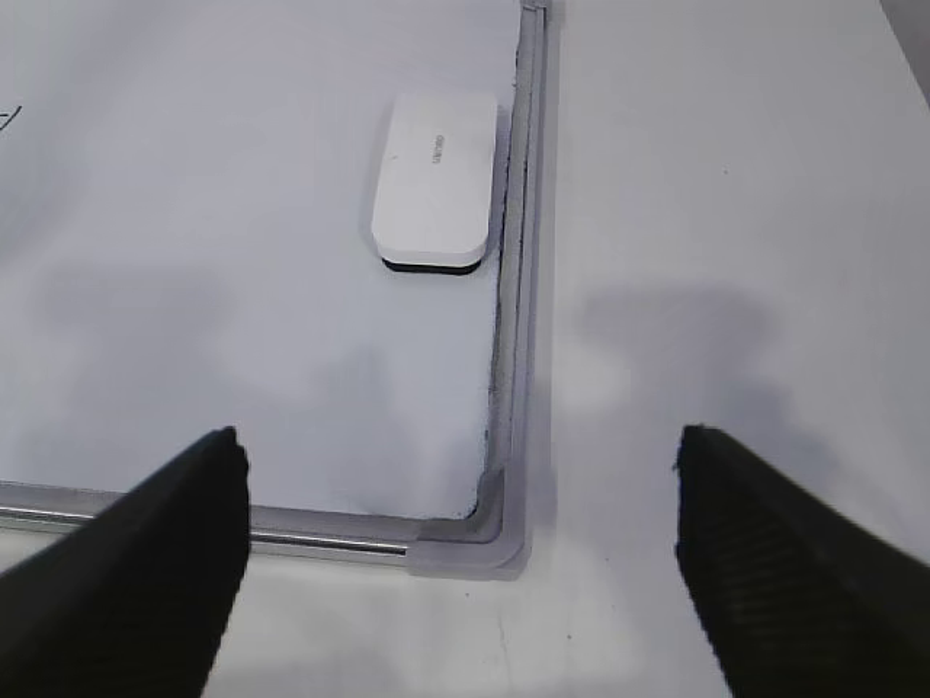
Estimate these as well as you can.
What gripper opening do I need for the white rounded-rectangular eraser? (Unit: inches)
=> 2.4 in
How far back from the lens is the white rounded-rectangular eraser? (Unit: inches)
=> 14.6 in
